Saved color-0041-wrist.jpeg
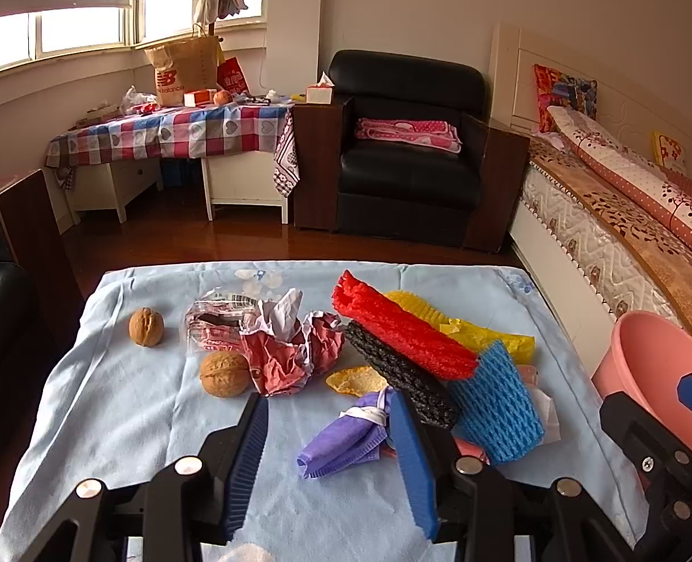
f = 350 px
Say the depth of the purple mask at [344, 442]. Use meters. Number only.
0.198

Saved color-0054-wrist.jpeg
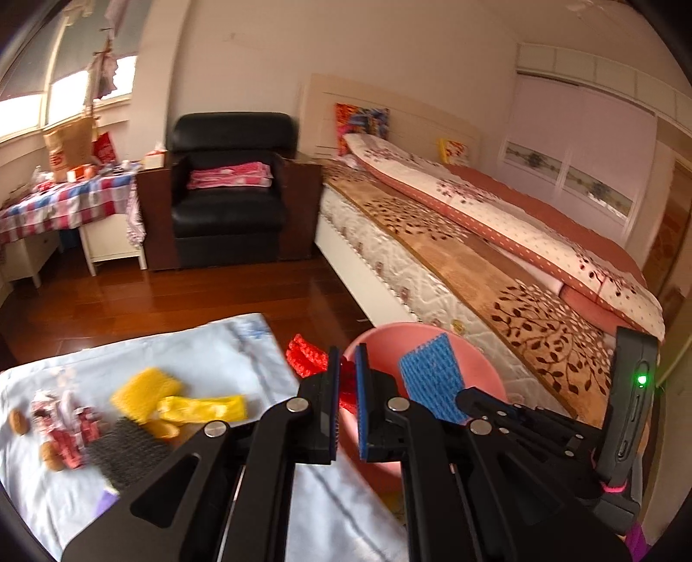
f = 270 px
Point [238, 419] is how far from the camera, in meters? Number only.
0.232

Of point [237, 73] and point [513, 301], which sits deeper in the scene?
point [237, 73]

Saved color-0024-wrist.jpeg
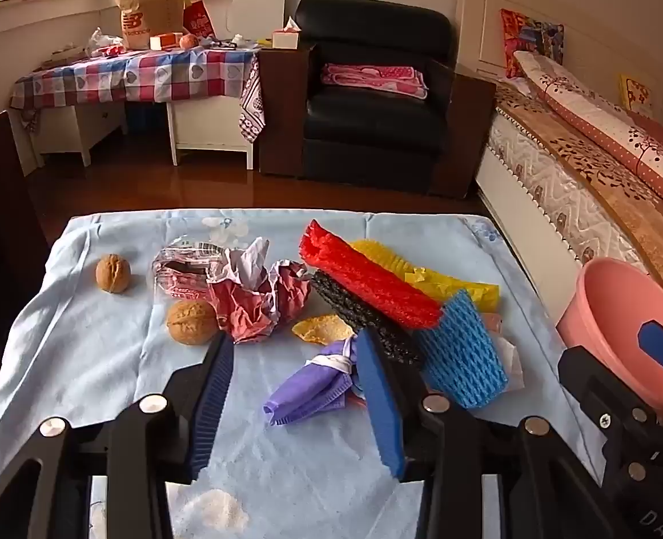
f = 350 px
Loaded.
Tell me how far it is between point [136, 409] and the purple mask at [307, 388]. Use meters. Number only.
0.155

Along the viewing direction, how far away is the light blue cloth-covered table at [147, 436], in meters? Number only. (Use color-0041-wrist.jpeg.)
0.209

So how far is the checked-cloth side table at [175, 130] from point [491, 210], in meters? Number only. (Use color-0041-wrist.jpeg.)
1.332

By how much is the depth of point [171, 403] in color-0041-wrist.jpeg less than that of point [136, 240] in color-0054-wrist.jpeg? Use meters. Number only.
0.717

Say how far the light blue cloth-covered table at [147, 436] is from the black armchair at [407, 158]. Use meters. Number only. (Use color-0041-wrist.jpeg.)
1.293

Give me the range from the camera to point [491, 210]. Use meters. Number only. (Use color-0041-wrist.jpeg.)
1.330

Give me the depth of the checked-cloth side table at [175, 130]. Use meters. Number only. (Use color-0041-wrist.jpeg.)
1.214

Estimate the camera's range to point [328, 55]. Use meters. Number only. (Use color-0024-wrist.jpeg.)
1.447

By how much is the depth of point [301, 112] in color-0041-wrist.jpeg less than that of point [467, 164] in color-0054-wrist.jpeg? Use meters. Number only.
0.879

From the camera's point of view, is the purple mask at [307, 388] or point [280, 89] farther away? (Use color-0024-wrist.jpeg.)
point [280, 89]

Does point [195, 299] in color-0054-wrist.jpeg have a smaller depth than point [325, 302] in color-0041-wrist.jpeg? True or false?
false

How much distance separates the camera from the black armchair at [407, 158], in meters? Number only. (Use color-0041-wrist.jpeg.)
1.290

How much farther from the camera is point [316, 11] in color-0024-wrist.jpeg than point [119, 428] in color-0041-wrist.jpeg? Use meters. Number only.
1.172

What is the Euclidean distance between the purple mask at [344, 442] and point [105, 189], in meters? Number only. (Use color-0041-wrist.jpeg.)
1.790

